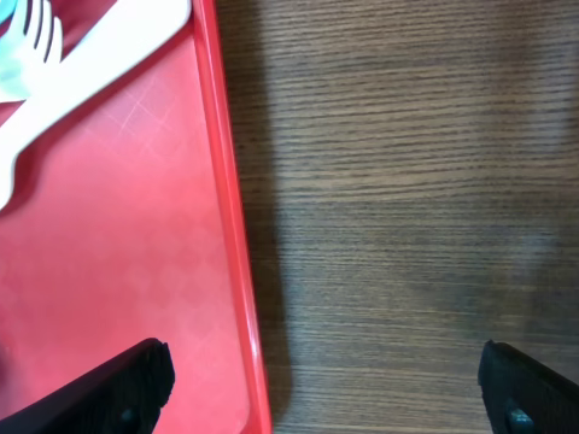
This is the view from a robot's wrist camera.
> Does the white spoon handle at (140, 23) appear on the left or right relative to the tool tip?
left
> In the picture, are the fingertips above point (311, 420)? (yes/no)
Yes
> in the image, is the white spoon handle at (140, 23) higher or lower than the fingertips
Higher
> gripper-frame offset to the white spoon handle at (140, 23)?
Left: 6.9 cm, up: 7.6 cm, forward: 8.9 cm
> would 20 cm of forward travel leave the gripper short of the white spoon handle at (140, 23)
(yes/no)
No
